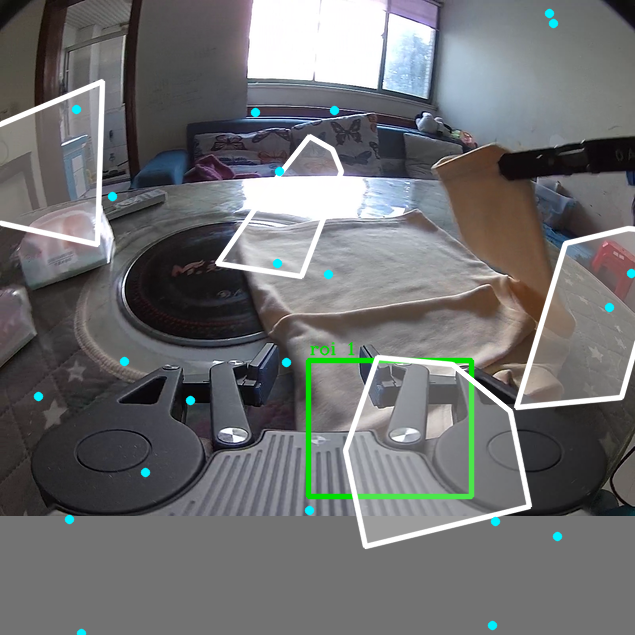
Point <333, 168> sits 1.8 m from the camera.
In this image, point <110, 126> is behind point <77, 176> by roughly 0.7 m.
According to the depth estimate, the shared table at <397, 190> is 0.6 m from the camera.
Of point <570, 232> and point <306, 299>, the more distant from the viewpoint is point <570, 232>.
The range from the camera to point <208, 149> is 1.6 m.
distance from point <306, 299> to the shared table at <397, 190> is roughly 0.4 m
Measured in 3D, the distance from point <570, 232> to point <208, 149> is 2.5 m.
